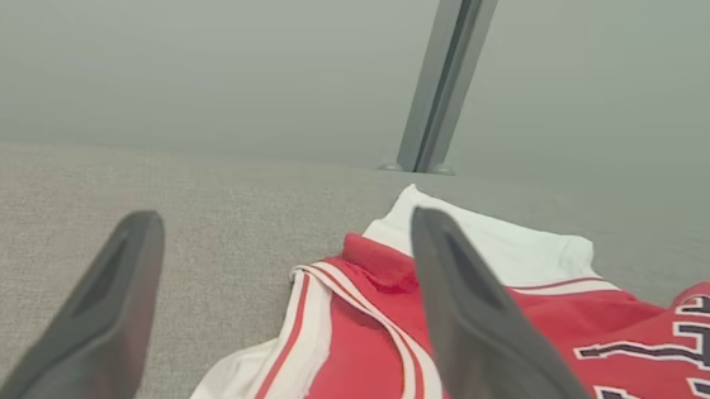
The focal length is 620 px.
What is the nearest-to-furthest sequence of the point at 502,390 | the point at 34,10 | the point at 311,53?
the point at 502,390, the point at 34,10, the point at 311,53

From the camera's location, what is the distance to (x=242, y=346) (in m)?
0.275

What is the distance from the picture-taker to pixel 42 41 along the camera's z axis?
62.8cm

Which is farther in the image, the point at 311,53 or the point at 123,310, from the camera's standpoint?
the point at 311,53

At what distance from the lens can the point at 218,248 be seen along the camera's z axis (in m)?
0.339

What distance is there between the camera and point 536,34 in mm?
785

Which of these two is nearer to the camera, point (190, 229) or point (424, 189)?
point (190, 229)

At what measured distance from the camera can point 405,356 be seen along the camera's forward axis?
257 millimetres

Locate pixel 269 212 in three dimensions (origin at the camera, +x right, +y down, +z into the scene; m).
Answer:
(-0.054, 0.008, 0.390)

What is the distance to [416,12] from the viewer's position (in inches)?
28.62

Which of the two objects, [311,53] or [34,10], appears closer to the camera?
[34,10]

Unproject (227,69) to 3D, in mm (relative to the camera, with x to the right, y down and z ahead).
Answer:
(-146, -149, 698)

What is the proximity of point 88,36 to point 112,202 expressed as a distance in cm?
35.3

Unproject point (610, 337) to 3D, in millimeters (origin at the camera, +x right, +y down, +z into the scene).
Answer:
(109, 59, 279)

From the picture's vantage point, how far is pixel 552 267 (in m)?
0.383

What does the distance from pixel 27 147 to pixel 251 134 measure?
0.350m

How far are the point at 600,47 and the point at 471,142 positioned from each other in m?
0.198

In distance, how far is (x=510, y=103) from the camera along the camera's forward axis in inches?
32.60

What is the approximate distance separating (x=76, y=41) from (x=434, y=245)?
649 millimetres

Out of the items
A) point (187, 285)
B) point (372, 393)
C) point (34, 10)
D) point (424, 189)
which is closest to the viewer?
point (372, 393)

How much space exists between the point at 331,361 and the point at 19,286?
0.152 metres

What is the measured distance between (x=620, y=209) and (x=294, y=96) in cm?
38.2

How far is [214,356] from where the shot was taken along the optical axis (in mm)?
267
